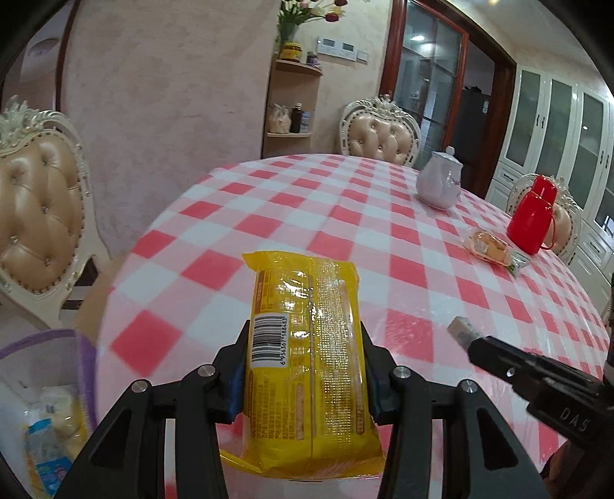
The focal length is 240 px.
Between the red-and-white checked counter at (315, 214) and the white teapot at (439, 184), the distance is 33.3 centimetres.
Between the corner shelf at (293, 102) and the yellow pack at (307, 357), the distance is 127.1 centimetres.
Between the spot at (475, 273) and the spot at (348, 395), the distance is 35.8 centimetres.
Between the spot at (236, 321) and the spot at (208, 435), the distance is 15.1 centimetres.
